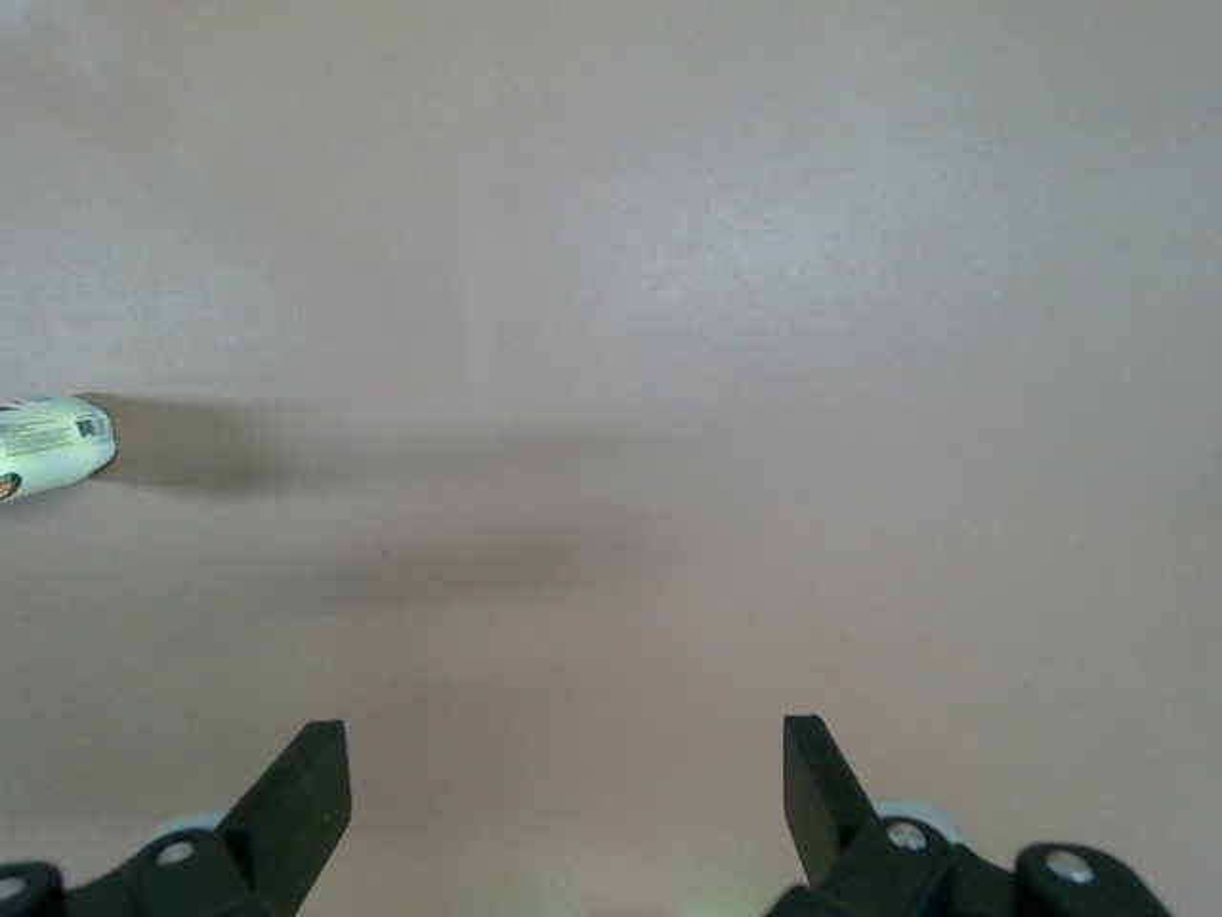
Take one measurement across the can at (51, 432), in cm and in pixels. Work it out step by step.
Actual size ~ 7.0 cm
Edges: (46, 398), (61, 486)
Apparent size = sqrt((61 - 46)**2 + (486 - 398)**2) = 89 px
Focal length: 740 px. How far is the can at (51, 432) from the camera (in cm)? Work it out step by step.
Depth = focal length * actual size / apparent size = 740 * 7.0 / 89 = 58.2 cm
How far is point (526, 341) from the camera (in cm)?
60.1
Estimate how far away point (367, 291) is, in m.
0.597
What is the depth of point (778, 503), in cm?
61.8
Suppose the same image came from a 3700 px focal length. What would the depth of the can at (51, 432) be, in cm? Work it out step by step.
Depth = focal length * actual size / apparent size = 3700 * 7.0 / 89 = 291.0 cm
